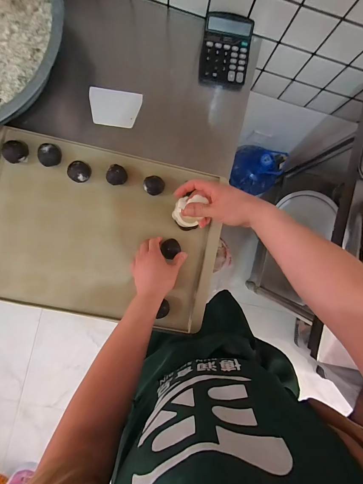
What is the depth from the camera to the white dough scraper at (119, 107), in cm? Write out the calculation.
Opposite edges: (88, 98), (141, 106)
Actual size across the view ≈ 13.1 cm
Size in pixels = √((141 - 88)² + (106 - 98)²) = 54 px
Focal length ≈ 240 px
Depth = focal length × actual size / size in pixels = 240 × 13.1 / 54 = 58.2 cm
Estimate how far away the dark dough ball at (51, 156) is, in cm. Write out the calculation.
Opposite edges: (37, 155), (62, 155)
Actual size across the view ≈ 5.6 cm
Size in pixels = 62 - 37 = 25 px
Depth = focal length × actual size / size in pixels = 240 × 5.6 / 25 = 53.8 cm
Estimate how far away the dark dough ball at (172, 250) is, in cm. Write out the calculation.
Opposite edges: (170, 238), (170, 260)
Actual size across the view ≈ 5.1 cm
Size in pixels = 260 - 238 = 22 px
Depth = focal length × actual size / size in pixels = 240 × 5.1 / 22 = 55.6 cm
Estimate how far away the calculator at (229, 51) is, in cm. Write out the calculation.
Opposite edges: (230, 12), (218, 85)
Actual size across the view ≈ 18.5 cm
Size in pixels = √((230 - 218)² + (85 - 12)²) = 74 px
Depth = focal length × actual size / size in pixels = 240 × 18.5 / 74 = 60.0 cm
